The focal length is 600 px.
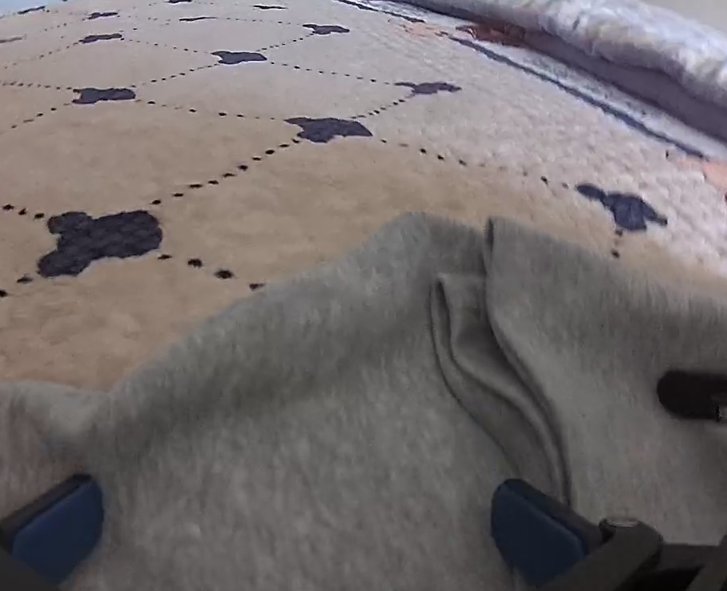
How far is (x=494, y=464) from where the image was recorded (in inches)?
6.37

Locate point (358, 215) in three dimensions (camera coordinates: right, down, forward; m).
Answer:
(-0.002, -0.040, 0.296)

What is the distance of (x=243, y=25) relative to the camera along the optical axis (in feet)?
2.65

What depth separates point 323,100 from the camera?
19.18 inches

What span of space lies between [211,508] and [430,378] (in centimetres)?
8.0

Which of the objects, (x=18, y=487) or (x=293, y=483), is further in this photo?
(x=293, y=483)

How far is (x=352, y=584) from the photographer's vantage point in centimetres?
12.7

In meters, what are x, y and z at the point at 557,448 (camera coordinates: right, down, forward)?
(0.056, 0.043, 0.162)

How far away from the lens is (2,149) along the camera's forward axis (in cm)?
35.7

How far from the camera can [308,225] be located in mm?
281

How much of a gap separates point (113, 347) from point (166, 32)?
701mm

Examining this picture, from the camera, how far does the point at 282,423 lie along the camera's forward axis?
16.1cm

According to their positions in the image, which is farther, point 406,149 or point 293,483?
point 406,149

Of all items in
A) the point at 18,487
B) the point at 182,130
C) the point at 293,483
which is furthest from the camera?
the point at 182,130

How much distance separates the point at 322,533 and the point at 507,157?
12.91 inches

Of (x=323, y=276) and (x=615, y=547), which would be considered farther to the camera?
(x=323, y=276)

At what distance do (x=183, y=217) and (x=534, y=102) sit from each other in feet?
1.39

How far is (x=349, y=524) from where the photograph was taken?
14.1 cm

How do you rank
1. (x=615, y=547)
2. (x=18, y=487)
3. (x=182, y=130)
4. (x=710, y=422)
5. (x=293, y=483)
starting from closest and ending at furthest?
(x=615, y=547) < (x=18, y=487) < (x=293, y=483) < (x=710, y=422) < (x=182, y=130)

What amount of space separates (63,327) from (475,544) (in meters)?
0.16

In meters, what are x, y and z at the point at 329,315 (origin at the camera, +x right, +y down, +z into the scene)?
(-0.010, 0.006, 0.183)

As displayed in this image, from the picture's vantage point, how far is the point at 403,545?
0.452 feet

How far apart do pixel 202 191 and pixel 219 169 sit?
0.04 metres
